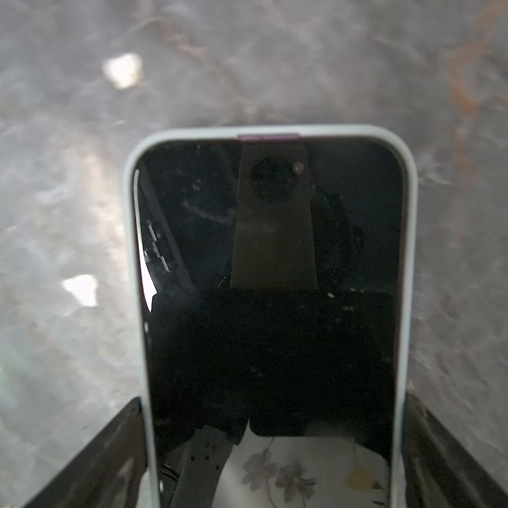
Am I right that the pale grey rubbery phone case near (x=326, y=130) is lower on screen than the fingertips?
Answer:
no
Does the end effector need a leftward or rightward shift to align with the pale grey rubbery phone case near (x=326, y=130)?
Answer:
right
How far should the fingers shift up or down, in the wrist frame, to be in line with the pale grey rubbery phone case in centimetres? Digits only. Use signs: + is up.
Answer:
+7.3
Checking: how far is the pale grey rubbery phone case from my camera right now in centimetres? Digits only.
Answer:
8.7
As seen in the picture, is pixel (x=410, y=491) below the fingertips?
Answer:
yes
